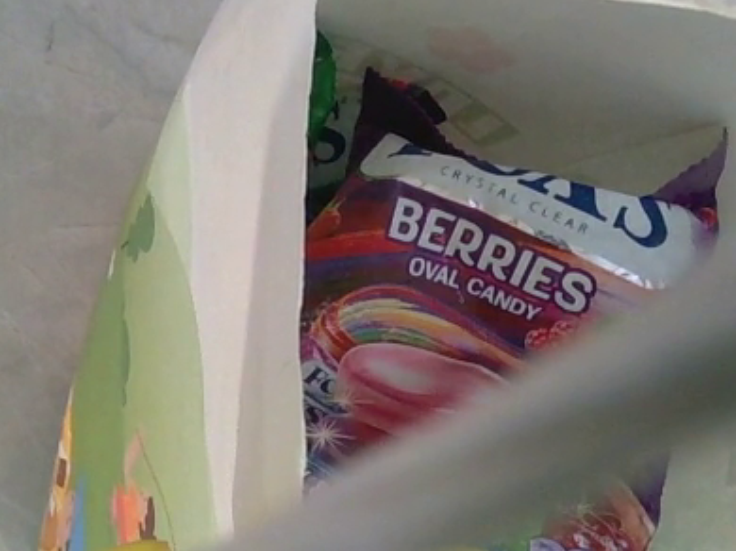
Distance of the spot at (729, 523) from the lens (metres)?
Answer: 0.215 meters.
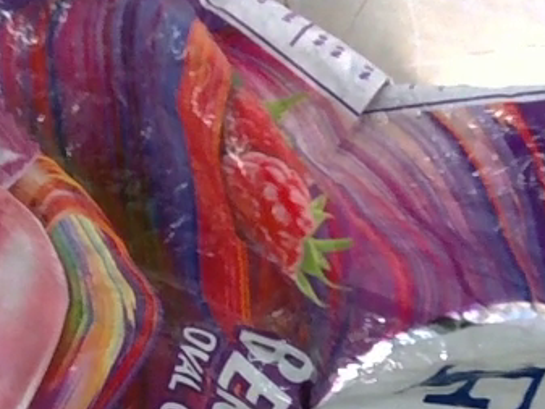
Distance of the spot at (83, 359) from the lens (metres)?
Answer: 0.091 meters.
